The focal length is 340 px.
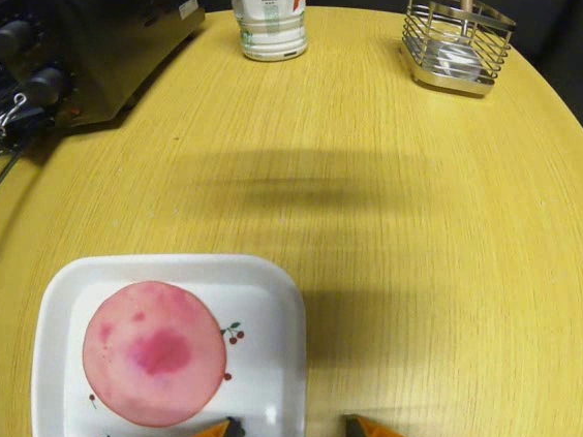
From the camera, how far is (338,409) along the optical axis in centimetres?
13.2

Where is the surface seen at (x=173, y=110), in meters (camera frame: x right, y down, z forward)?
(-0.098, -0.110, 0.265)

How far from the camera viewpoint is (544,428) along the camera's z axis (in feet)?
0.36

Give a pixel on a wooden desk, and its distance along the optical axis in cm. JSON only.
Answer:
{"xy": [451, 266], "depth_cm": 17.0}

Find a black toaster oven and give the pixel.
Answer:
(99, 40)

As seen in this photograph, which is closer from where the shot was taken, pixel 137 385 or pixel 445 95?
pixel 137 385

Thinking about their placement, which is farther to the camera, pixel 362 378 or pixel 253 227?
pixel 253 227

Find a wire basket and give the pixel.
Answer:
[456, 43]

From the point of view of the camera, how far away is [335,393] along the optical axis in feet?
0.45

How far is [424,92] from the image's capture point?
0.849 ft

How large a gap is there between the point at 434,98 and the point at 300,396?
27.1 centimetres

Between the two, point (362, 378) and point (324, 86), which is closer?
point (362, 378)

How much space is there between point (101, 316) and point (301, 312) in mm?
115

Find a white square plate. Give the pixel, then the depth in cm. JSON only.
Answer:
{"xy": [267, 319], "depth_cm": 16.0}

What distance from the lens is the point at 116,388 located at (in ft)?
0.46

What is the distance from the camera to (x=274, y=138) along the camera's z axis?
231mm

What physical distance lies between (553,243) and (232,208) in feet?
0.68

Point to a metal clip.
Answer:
[2,119]

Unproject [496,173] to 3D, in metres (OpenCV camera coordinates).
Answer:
(0.141, -0.045, 0.206)

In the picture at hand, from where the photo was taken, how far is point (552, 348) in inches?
5.39

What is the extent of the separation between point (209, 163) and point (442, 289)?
0.17 meters

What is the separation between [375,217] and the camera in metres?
0.19
